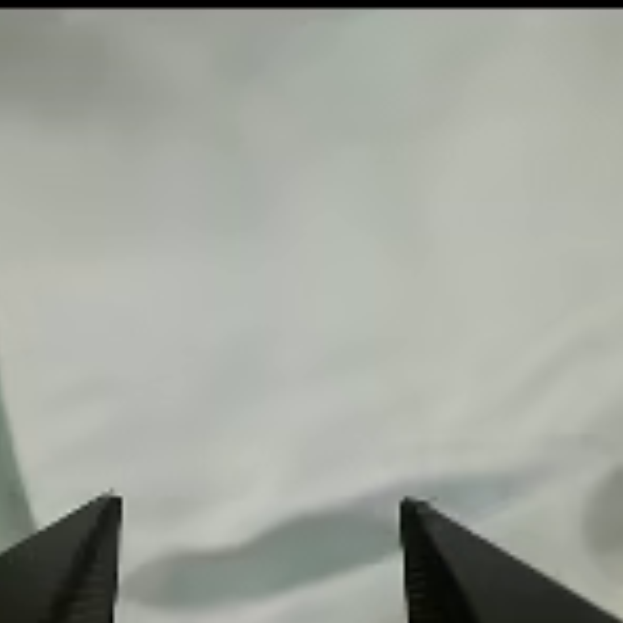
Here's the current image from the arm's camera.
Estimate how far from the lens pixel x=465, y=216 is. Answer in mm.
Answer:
About 246 millimeters
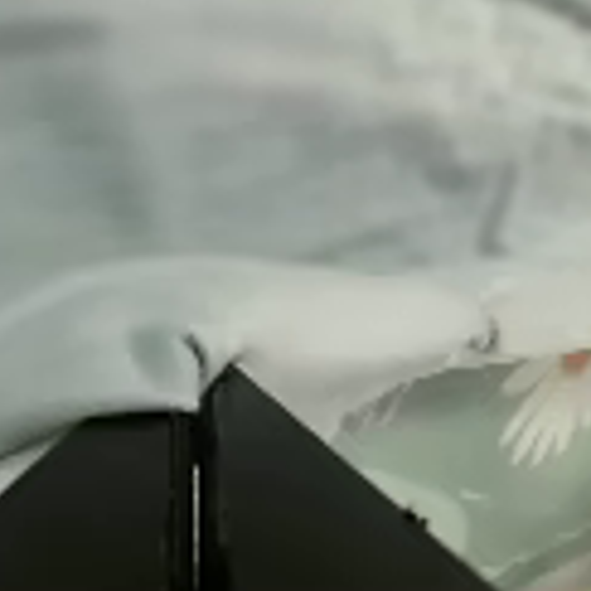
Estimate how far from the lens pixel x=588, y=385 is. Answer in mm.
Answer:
About 516 millimeters
